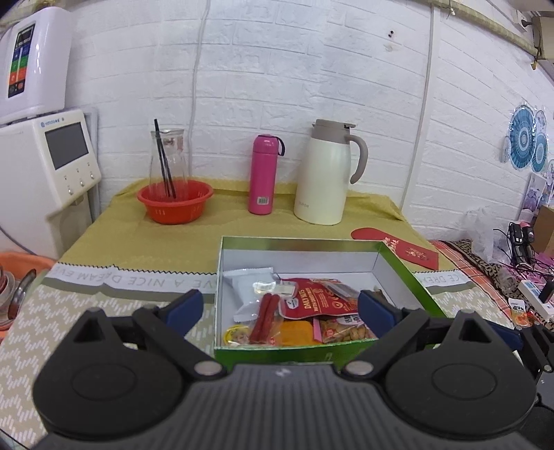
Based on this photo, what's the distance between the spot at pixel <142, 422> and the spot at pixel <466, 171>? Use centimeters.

106.4 cm

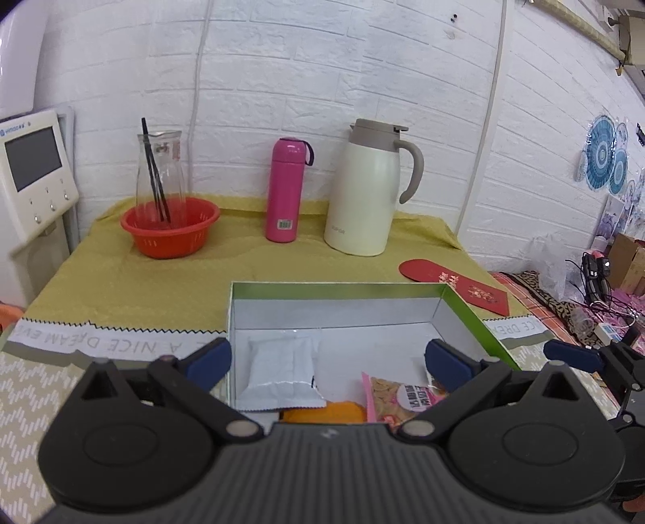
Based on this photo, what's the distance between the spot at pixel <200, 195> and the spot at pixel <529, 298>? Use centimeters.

86.5 cm

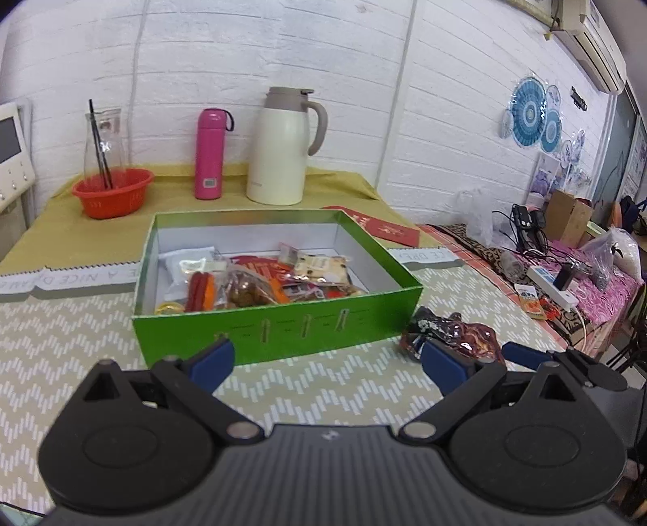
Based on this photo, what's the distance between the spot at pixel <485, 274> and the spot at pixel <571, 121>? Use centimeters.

121.7 cm

